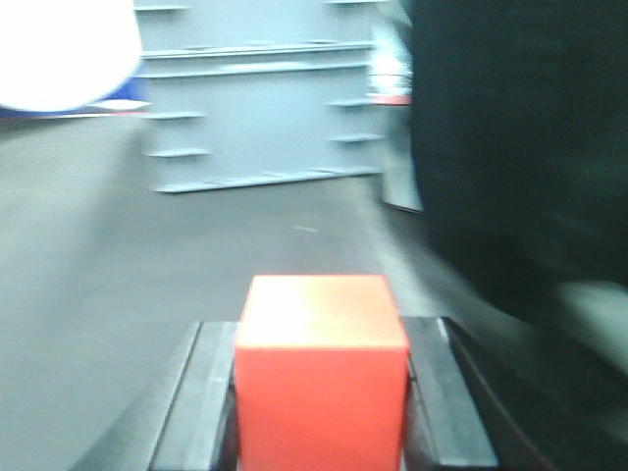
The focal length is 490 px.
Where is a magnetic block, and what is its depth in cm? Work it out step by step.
Location: (321, 340)
Opposite edges: (235, 373), (406, 373)
Size in the image = 406 - 235 = 171 px
True size ≈ 3.1 cm
Distance from the camera = focal length * true size / size in the image = 490 * 3.1 / 171 = 8.9 cm
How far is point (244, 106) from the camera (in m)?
0.81
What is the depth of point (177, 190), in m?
0.84
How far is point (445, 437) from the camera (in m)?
0.07
